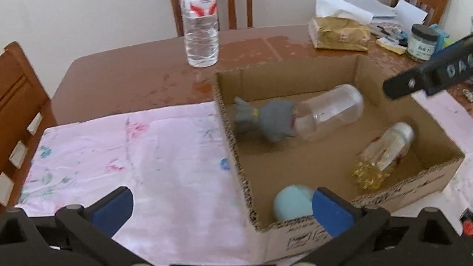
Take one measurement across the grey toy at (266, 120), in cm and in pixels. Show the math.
Physical span ≈ 7.1 cm
Endpoints: (234, 118), (293, 122)
Span in the image = √((293 − 234)² + (122 − 118)²) = 59 px
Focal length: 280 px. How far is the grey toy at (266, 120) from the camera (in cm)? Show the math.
Distance from the camera = focal length × physical span / span in the image = 280 × 7.1 / 59 = 33.7 cm
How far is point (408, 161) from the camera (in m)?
0.30
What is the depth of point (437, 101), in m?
0.41
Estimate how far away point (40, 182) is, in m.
0.32
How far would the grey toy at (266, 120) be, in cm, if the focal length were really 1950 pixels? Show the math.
Distance from the camera = focal length × physical span / span in the image = 1950 × 7.1 / 59 = 234.7 cm
